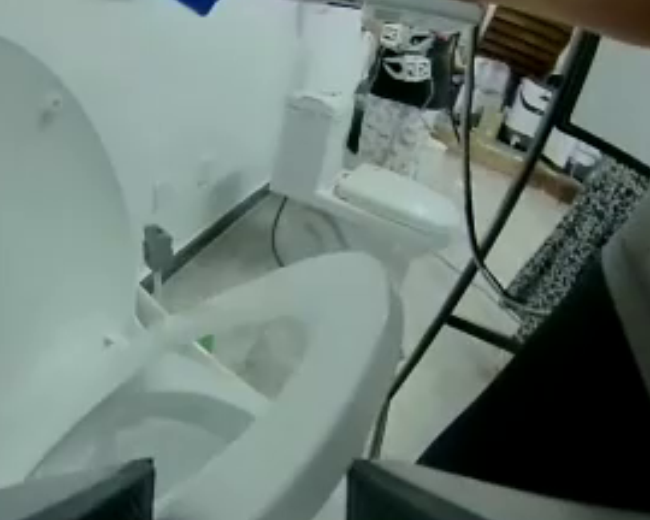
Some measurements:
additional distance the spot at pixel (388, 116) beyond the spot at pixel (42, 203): 124.6 cm.
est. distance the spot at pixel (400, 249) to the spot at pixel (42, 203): 106.0 cm.
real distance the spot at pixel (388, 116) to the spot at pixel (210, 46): 84.4 cm.
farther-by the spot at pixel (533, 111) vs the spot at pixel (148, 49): 391.8 cm.
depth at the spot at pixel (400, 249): 121.0 cm.
